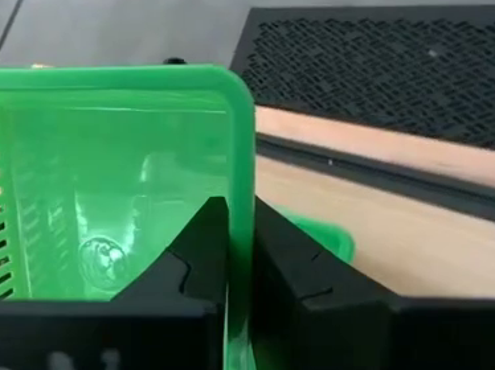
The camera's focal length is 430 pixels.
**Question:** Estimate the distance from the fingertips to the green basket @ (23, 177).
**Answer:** 9.2 centimeters.

